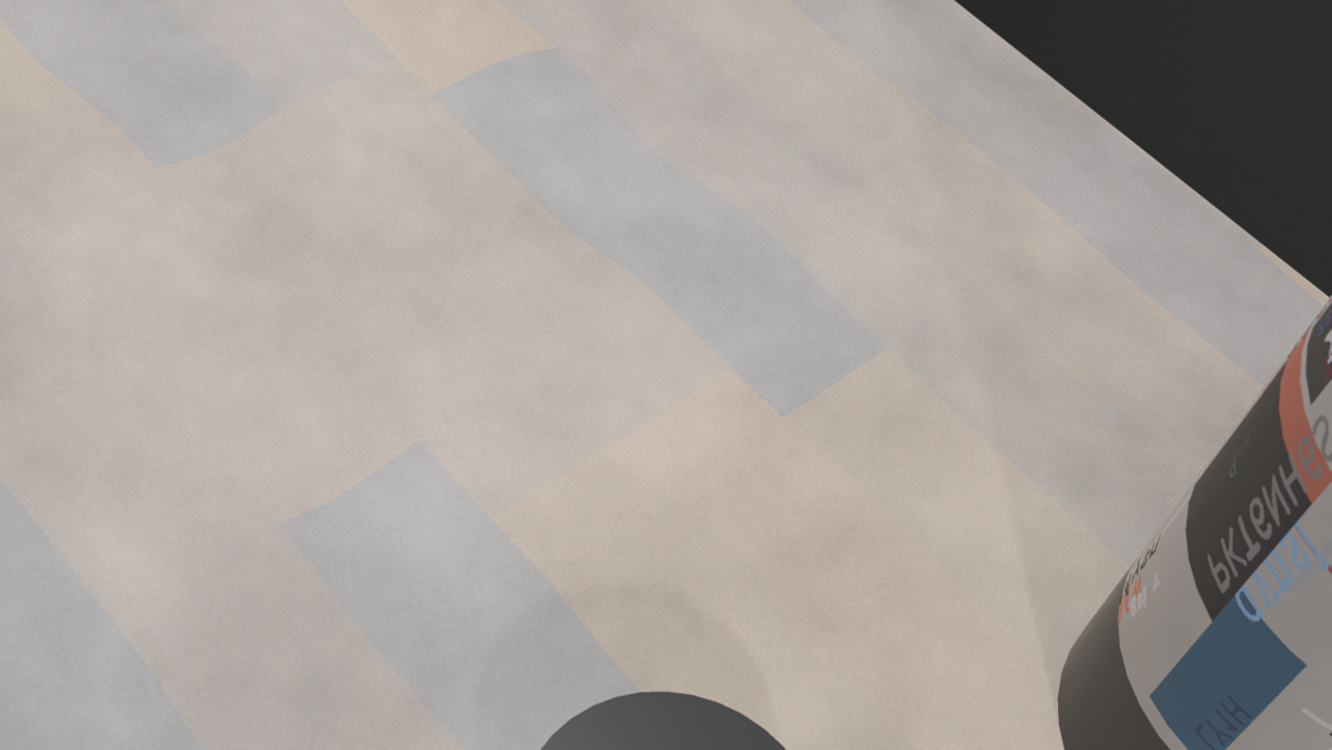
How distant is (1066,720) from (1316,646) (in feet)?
0.33

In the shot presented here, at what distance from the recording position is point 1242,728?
38.2cm

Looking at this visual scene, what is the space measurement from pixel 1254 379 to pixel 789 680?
0.612ft

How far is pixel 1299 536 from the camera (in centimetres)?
35.0

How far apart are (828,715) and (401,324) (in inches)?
6.09

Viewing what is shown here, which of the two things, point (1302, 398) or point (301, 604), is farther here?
point (301, 604)

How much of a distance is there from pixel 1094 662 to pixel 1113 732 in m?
0.02

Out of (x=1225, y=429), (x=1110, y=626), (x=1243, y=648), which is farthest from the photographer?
(x=1225, y=429)

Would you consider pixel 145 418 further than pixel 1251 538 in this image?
Yes

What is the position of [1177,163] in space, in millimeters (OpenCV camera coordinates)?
(451, -187, 1589)

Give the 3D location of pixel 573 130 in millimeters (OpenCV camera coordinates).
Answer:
(-28, -74, 544)

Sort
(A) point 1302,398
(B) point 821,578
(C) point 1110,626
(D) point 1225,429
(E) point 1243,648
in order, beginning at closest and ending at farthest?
1. (A) point 1302,398
2. (E) point 1243,648
3. (C) point 1110,626
4. (B) point 821,578
5. (D) point 1225,429

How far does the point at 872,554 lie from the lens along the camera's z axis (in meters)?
0.47

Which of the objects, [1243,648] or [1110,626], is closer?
[1243,648]

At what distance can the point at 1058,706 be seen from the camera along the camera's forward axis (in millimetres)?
452

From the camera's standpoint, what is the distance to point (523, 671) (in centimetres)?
43.0

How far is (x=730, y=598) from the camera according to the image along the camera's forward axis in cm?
45.3

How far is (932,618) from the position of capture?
46.1 cm

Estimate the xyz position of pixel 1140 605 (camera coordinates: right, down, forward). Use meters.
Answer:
(0.108, 0.053, 0.411)

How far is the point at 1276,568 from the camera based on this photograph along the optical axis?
35.8cm

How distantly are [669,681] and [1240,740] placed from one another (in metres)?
0.13

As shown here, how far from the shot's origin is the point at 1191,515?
392 mm

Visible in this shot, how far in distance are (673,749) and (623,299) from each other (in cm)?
14.8
